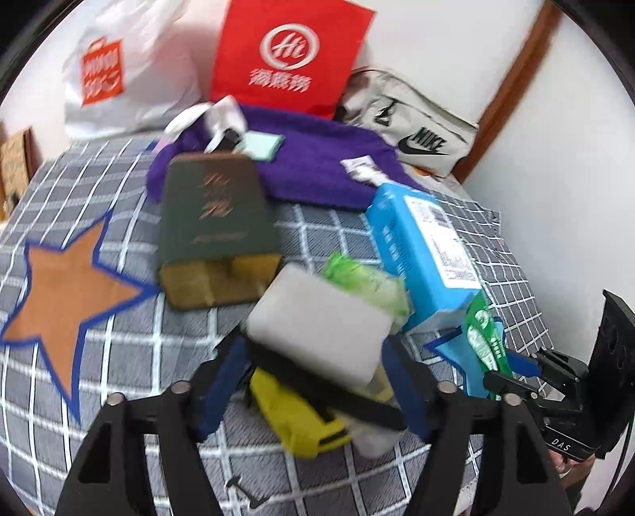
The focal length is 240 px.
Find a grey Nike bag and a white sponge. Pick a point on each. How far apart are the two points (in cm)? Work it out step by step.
Grey Nike bag: at (428, 137), depth ≈ 40.7 cm
White sponge: at (325, 328), depth ≈ 13.6 cm
Offset across the image ≈ 39.5 cm
Depth offset = 40.7 − 13.6 = 27.1 cm
Straight-line distance = √(offset across the image² + depth offset²) = √(39.5² + 27.1²) = 47.9 cm
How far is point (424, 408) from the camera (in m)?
0.068
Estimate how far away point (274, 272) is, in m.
0.159
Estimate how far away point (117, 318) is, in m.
0.137
